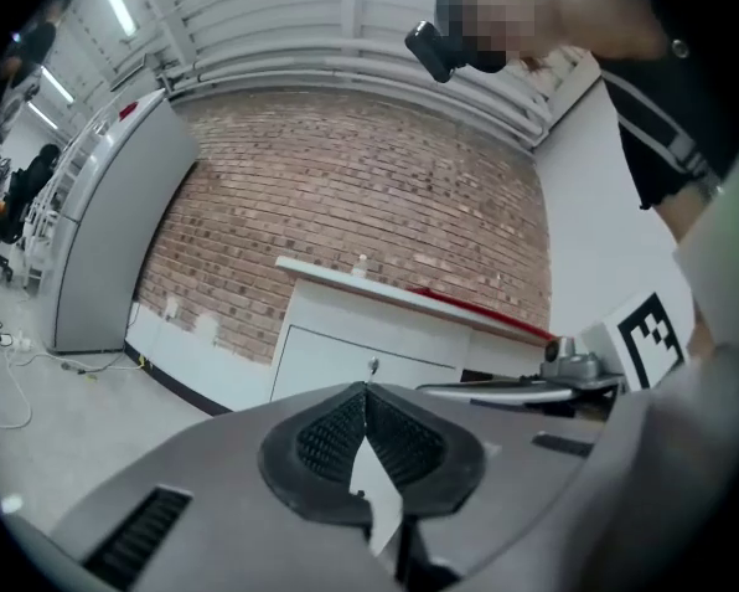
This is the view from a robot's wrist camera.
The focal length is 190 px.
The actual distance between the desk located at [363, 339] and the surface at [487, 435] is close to 257 millimetres.
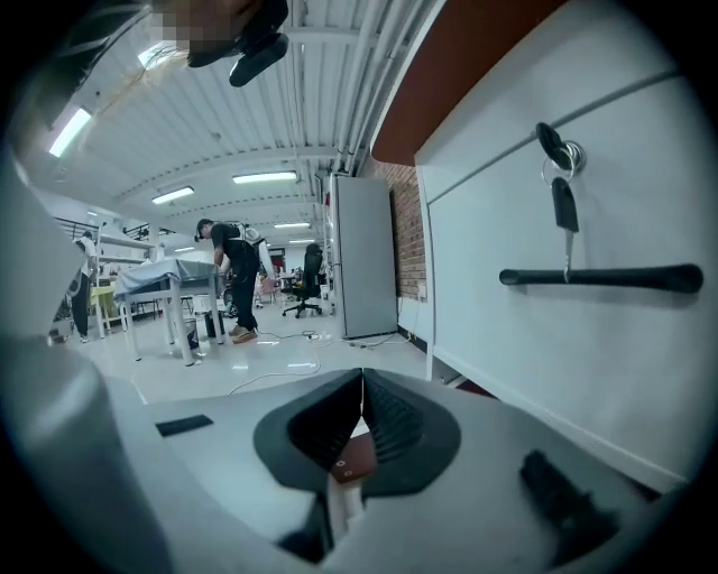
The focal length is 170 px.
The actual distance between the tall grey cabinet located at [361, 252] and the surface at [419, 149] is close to 1297 millimetres.
